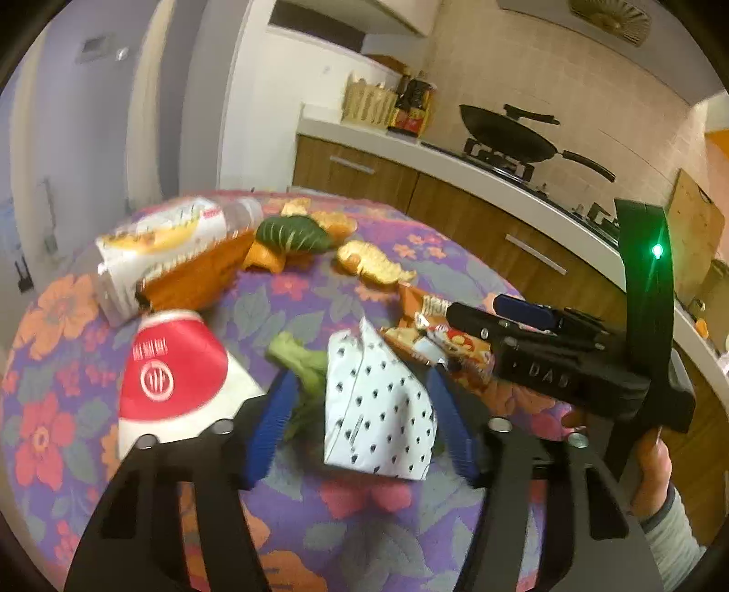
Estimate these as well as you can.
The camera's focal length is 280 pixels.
### In this picture, how far from the camera is pixel <388, 257>, in cm? Answer in JSON.
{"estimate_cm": 31.9}

### How far off is pixel <554, 395> from whoever took this picture, in cm? Answer in JSON.
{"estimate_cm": 10.3}

### Check which of pixel <248, 421> and pixel <531, 428> is farther from the camera. Answer in JSON.
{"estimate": "pixel <531, 428>"}

### Does the camera see pixel <373, 260> from a shorter distance than pixel <234, 424>? Answer in JSON.
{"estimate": false}

### How far does pixel <260, 135> lie from the point of view of this shot, in cm? Answer in JSON.
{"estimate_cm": 59.7}

### Between pixel <248, 421> and pixel <234, 424>, how far is it, in cm? Answer in JSON.
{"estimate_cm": 0.5}

